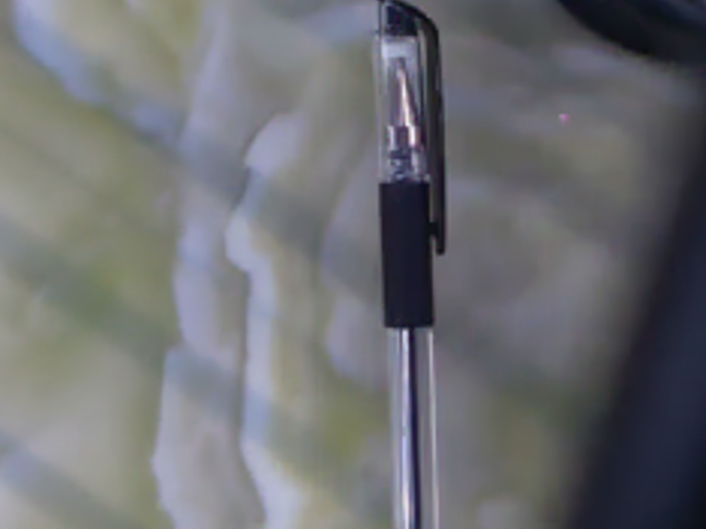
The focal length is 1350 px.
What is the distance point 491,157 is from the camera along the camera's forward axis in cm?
29.0

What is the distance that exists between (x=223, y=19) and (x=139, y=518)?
0.365ft

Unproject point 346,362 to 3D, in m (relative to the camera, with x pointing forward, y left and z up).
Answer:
(0.297, 0.001, -0.021)

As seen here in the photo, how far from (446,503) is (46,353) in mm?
94

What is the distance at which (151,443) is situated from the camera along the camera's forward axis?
11.93 inches

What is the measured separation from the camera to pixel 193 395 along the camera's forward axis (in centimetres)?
30.1

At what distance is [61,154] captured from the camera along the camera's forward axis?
0.974 feet

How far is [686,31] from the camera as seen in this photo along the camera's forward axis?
0.194 m

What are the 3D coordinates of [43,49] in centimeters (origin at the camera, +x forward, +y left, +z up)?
(29.4, 6.6, 4.6)

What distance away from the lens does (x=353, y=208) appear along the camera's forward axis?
29.4 centimetres

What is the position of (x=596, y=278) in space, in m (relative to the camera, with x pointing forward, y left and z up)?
(0.292, -0.053, -0.003)

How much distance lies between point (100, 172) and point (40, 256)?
23 millimetres

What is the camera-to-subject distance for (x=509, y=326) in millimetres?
294

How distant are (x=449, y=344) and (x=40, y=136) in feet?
0.325

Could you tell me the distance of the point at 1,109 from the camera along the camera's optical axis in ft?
0.973

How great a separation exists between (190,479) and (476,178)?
0.092 meters

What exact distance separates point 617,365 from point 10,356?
13.3 centimetres

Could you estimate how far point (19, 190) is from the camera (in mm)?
298
